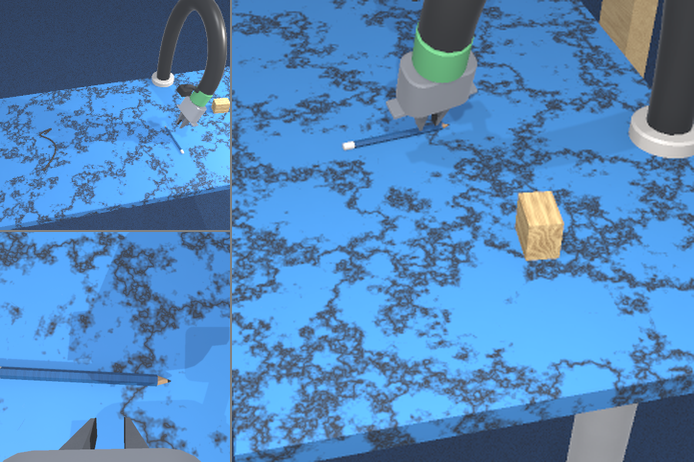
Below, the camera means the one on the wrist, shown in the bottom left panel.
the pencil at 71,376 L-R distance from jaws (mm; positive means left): 28
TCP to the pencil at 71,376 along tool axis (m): 0.033
